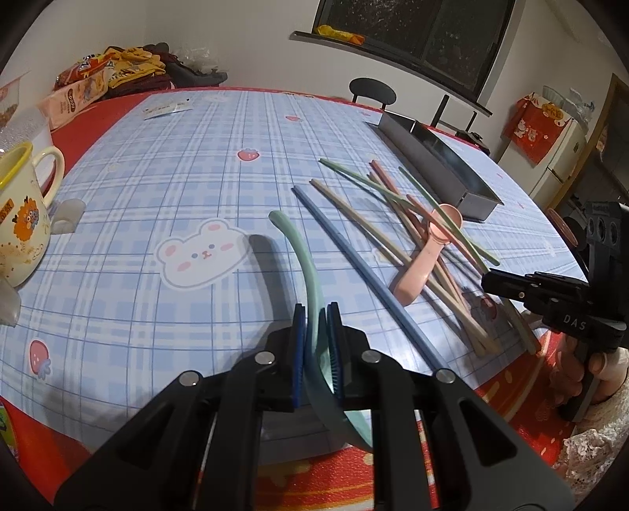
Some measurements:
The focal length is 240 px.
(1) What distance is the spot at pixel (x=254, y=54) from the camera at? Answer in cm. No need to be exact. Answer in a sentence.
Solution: It's 87 centimetres away.
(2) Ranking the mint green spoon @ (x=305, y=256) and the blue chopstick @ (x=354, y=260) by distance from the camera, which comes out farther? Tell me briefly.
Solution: Farther: the blue chopstick
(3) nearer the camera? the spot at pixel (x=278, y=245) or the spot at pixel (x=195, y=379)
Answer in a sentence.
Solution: The spot at pixel (x=195, y=379) is closer.
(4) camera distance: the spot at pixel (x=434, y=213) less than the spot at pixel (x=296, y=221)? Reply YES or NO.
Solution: NO
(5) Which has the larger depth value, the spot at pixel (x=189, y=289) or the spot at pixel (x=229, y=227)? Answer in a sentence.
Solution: The spot at pixel (x=229, y=227) is farther.
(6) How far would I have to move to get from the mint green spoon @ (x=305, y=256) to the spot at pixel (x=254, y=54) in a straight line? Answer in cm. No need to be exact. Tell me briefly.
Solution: Around 125 centimetres.
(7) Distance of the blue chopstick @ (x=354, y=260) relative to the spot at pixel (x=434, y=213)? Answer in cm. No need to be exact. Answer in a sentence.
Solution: It's about 12 centimetres.
